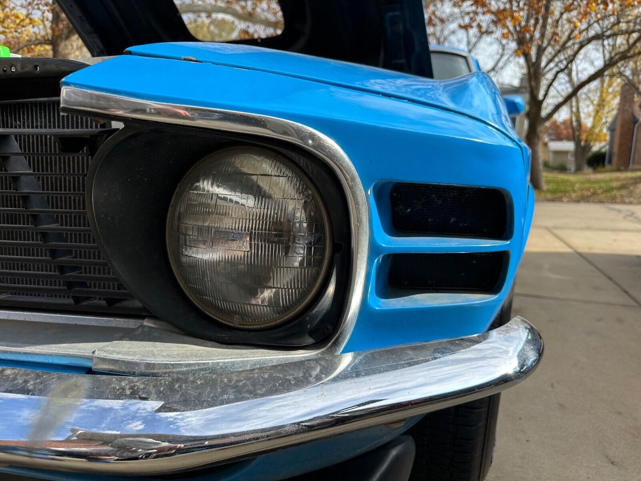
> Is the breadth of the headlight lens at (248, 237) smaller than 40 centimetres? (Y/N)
Y
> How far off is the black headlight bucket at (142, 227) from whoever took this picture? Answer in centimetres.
69.3 centimetres
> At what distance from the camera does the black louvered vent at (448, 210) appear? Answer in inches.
26.6 inches
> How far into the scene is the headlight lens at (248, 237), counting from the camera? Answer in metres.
0.653 metres
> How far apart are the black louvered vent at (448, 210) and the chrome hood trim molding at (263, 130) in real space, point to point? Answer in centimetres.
21.4 centimetres
